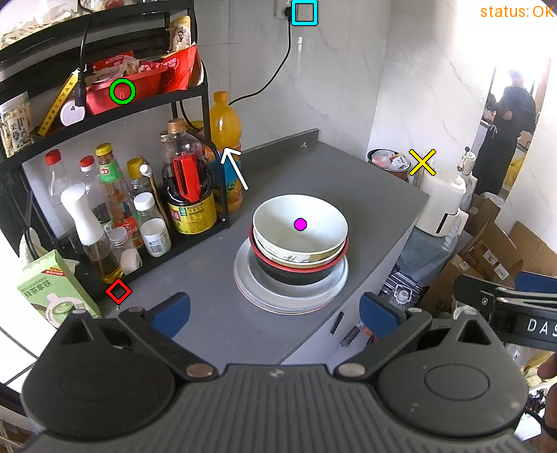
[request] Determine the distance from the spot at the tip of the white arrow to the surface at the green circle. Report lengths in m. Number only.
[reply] 0.256
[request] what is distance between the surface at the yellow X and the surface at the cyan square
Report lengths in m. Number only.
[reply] 0.879
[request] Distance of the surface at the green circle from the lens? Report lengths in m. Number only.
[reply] 0.307
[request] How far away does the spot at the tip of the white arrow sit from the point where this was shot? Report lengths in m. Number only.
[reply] 0.519
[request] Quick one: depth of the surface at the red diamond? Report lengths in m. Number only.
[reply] 0.443
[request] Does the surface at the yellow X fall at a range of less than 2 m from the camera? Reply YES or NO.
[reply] YES
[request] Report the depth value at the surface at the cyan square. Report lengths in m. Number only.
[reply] 0.599
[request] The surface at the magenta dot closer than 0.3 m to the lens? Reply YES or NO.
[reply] NO
